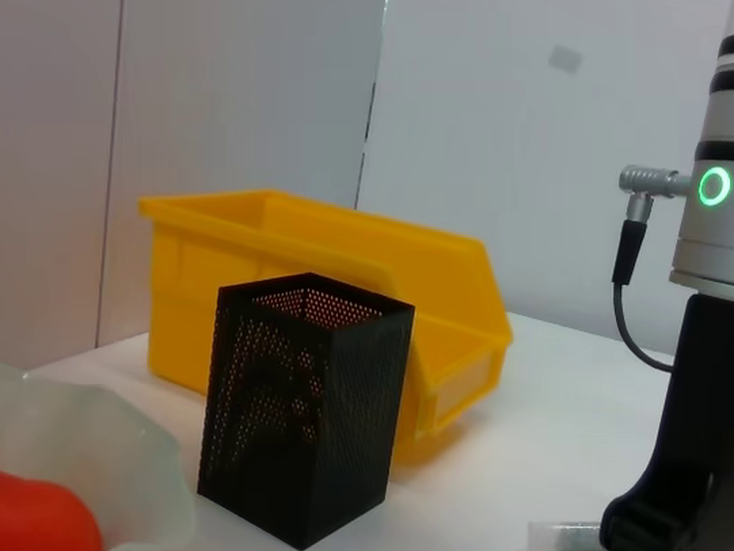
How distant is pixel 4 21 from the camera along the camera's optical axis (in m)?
0.459

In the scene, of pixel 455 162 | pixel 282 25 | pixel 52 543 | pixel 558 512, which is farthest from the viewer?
pixel 455 162

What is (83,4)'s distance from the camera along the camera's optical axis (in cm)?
50.6

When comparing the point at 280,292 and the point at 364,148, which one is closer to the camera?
the point at 280,292

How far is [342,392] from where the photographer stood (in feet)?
1.240

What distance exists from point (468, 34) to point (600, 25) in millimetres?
129

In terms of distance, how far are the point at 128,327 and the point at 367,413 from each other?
27.9cm

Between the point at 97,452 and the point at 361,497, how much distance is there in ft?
0.432

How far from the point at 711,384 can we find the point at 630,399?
16.23 inches

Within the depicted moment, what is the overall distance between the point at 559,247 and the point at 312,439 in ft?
1.763

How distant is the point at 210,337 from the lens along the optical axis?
519 mm

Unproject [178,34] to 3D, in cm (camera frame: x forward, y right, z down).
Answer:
(58.9, -13.3, -17.1)

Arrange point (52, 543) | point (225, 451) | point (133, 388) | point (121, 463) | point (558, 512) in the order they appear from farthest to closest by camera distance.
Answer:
1. point (133, 388)
2. point (558, 512)
3. point (225, 451)
4. point (121, 463)
5. point (52, 543)

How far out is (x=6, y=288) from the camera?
503mm

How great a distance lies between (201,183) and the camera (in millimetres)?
653

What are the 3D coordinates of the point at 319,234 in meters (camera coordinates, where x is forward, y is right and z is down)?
(0.605, -0.035, -0.030)

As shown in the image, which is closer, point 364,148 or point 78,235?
point 78,235

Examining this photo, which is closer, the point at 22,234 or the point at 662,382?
the point at 22,234

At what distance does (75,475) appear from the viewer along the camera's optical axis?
36.4 centimetres

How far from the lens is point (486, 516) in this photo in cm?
44.3

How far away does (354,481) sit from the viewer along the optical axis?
16.07 inches

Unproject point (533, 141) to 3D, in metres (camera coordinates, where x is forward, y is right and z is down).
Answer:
(0.844, 0.170, -0.136)

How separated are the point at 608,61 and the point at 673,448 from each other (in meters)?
0.611
